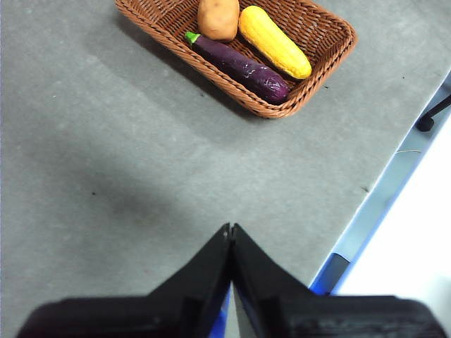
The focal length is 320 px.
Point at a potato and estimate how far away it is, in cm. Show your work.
Pixel: (218, 15)
Endpoints: (198, 20), (237, 20)
Span in pixels = 237 - 198 = 39 px
Physical span ≈ 5.3 cm
Distance from the camera = focal length × physical span / span in pixels = 320 × 5.3 / 39 = 43.5 cm
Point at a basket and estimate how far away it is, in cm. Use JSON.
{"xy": [326, 38], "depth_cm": 43.7}
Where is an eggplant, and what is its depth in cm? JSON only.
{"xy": [252, 74], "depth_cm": 39.8}
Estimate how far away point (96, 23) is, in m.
0.489
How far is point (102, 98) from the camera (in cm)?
43.2
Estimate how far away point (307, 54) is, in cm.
46.4
